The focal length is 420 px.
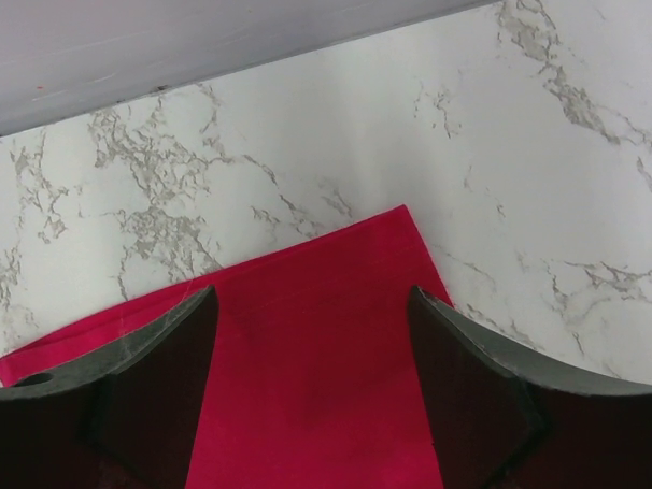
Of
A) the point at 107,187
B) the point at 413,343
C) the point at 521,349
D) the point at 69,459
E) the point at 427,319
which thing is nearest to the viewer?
the point at 69,459

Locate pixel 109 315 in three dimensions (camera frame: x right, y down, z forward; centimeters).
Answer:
(-8.5, 2.8, 16.3)

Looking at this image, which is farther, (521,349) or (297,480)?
(297,480)

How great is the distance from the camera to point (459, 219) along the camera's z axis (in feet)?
0.518

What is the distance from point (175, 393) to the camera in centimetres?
10.6

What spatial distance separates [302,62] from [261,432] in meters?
0.143

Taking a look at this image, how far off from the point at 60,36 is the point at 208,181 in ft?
0.240

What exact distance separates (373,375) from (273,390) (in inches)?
1.47

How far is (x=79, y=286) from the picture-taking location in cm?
16.6

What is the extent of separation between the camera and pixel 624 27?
0.159 m

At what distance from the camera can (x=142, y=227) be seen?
0.166m

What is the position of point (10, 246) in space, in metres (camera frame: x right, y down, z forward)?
(-0.130, 0.001, 0.169)

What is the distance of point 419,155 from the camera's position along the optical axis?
0.528ft

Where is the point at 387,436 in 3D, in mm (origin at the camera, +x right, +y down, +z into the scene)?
(22, 69, 152)

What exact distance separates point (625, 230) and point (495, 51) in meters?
0.083

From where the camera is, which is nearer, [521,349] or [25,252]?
[521,349]

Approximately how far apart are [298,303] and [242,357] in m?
0.029

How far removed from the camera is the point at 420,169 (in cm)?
16.0

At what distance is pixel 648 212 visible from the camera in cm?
15.4

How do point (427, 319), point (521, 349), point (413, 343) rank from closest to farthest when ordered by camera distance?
1. point (521, 349)
2. point (427, 319)
3. point (413, 343)

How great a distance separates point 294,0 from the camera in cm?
15.6

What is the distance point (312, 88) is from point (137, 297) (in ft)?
0.353
